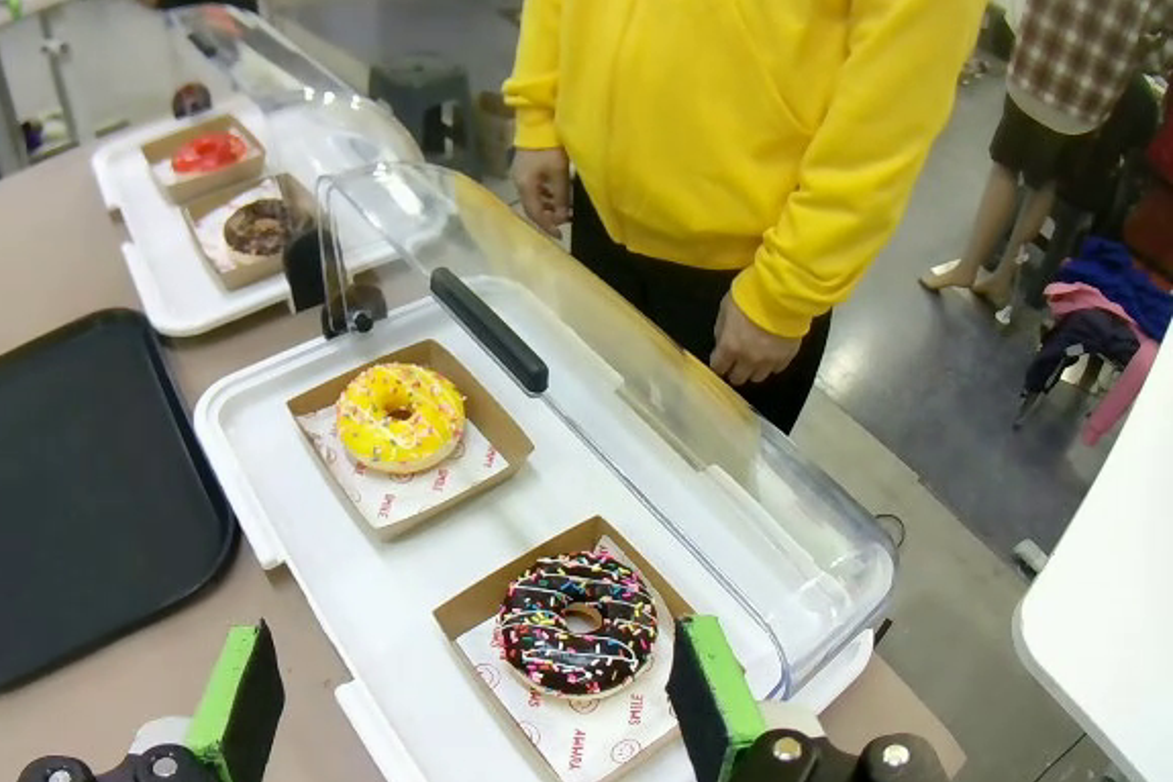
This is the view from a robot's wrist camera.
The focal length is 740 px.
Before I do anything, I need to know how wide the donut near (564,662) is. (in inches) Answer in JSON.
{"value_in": 3.6}
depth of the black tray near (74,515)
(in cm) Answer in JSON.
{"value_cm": 48.8}
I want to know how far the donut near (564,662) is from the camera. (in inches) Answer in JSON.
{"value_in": 15.8}
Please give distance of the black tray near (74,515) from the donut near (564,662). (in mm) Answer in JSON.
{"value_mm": 380}
